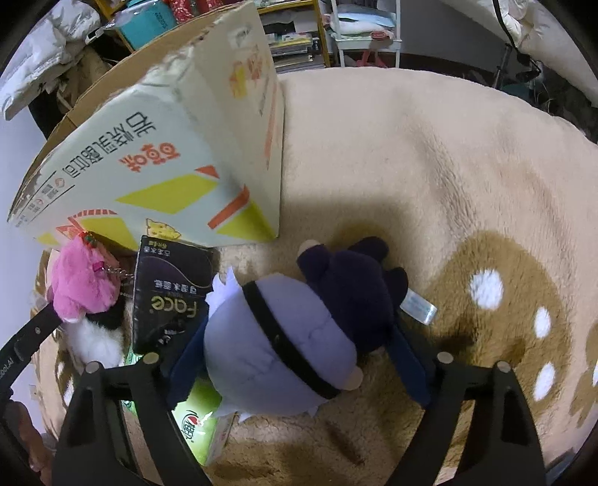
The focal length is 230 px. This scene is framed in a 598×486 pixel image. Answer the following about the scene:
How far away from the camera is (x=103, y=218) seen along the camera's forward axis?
9.6 centimetres

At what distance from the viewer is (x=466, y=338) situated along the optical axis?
9.4cm

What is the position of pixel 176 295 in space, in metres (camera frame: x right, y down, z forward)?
(-0.068, 0.026, 0.115)

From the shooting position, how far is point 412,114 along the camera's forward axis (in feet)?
0.51

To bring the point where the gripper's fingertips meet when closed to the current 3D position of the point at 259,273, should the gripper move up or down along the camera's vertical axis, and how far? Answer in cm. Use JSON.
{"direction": "up", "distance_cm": 2.2}

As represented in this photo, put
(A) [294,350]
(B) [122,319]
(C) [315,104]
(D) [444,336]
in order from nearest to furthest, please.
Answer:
(A) [294,350] < (D) [444,336] < (B) [122,319] < (C) [315,104]

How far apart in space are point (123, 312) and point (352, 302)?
172mm

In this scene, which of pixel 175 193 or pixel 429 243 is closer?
pixel 175 193

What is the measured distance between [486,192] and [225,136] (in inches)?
6.34

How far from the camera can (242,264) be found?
0.453ft

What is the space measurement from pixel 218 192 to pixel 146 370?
7.5cm

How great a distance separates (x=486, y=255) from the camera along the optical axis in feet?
0.34

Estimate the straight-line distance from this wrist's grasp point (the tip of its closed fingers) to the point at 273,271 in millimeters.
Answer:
28

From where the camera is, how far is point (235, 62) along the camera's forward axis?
72 mm

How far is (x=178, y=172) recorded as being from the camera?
0.07 metres

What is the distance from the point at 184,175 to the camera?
0.250 feet

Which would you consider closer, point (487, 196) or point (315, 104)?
point (487, 196)

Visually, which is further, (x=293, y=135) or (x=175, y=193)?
(x=293, y=135)

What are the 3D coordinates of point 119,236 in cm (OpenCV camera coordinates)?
(-11.9, -0.8, 11.9)

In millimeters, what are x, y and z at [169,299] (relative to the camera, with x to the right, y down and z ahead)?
(-72, 29, 112)

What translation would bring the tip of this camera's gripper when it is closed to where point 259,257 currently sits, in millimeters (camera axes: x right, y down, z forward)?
(-24, -31, 8)

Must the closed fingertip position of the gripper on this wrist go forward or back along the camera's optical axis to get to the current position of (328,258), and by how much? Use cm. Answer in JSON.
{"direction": "back", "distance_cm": 2.8}

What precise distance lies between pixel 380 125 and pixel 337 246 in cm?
10.9

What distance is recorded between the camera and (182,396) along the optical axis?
6.6 cm

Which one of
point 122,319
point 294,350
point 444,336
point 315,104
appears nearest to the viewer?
point 294,350

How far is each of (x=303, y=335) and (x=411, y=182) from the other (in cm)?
11.8

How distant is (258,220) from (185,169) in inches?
1.91
